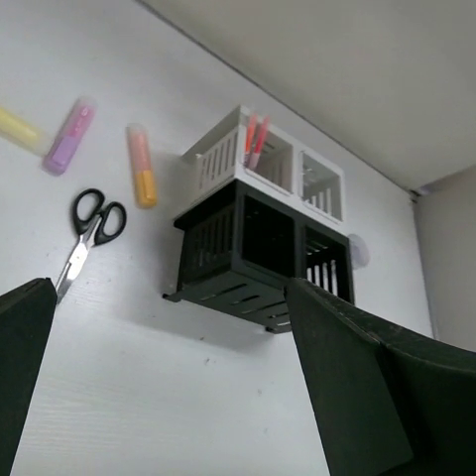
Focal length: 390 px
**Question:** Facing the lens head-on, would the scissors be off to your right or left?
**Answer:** Right.

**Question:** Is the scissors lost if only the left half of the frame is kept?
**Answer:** No.

